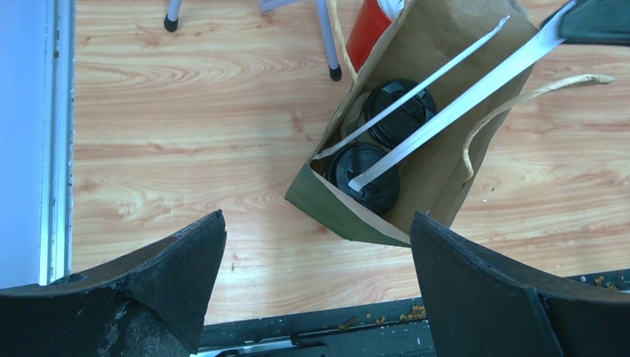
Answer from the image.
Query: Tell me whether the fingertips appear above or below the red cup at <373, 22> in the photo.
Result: Below.
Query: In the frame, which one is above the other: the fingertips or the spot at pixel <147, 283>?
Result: The fingertips.
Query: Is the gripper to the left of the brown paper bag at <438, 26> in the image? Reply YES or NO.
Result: YES.
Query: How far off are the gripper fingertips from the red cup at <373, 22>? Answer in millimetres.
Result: 347 millimetres.
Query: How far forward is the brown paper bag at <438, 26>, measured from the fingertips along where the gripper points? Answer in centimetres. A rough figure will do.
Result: 24 centimetres.
